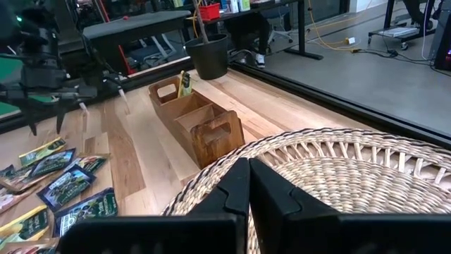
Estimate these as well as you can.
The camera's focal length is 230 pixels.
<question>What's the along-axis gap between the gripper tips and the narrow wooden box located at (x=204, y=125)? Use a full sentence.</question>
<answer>Counting only the direction the gripper points, the narrow wooden box located at (x=204, y=125) is ahead of the jaw tips by 7.8 in.</answer>
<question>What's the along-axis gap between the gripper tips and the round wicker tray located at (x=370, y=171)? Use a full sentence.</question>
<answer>Counting only the direction the gripper points, the round wicker tray located at (x=370, y=171) is ahead of the jaw tips by 5.1 in.</answer>
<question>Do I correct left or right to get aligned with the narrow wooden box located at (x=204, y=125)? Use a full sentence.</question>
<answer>Relative to the gripper, the narrow wooden box located at (x=204, y=125) is on the left.</answer>
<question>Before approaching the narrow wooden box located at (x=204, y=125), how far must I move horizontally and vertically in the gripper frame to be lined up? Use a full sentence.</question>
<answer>The sideways and vertical offset from the gripper's axis to the narrow wooden box located at (x=204, y=125) is 1.8 in to the left and 2.1 in down.</answer>
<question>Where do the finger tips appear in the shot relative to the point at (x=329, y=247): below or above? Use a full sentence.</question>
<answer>In the shot, the finger tips are above the point at (x=329, y=247).</answer>
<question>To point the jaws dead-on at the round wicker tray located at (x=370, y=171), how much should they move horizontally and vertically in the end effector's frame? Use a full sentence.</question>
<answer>The sideways and vertical offset from the gripper's axis to the round wicker tray located at (x=370, y=171) is 5.9 in to the right and 3.3 in down.</answer>
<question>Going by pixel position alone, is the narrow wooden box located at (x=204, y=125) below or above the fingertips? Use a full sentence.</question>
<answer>In the frame, the narrow wooden box located at (x=204, y=125) is above the fingertips.</answer>
